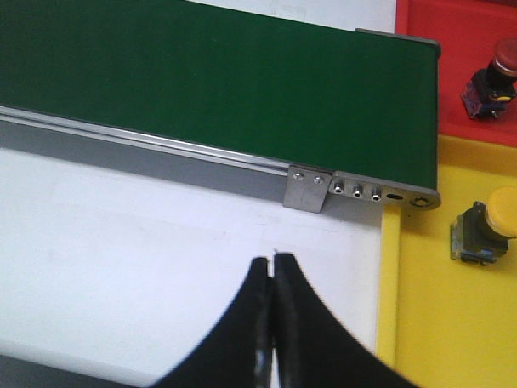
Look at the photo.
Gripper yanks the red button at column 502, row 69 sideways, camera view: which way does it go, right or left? left
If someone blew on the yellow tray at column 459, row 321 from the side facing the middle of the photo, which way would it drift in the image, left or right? right
